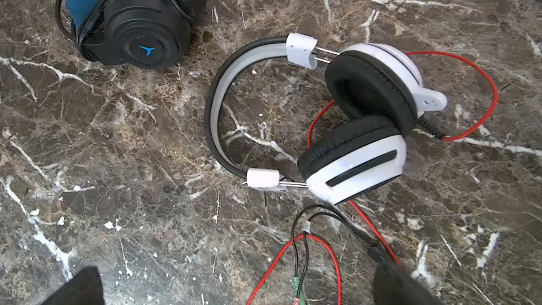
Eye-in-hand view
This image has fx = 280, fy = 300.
Tearing strips off a print of this image starting at its bottom, which of the black headphones at (133, 23) or the white headphones at (355, 159) is torn away first?

the white headphones

In 'from the camera, the white headphones at (355, 159) are on the ___ of the black headphones at (133, 23)', which option is incorrect, right or left?

left

Would a rightward swipe starting at the white headphones at (355, 159), as seen by the camera, head toward the black headphones at (133, 23)?

no

